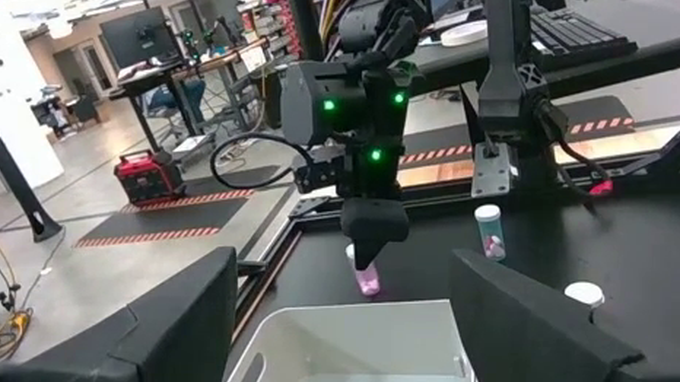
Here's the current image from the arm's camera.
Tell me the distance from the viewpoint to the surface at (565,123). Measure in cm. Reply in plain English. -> Roughly 61.4cm from the viewpoint.
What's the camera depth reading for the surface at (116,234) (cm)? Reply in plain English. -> I'd estimate 336.6cm.
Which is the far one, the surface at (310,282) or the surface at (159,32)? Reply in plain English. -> My answer is the surface at (159,32).
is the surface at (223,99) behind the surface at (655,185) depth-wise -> Yes.
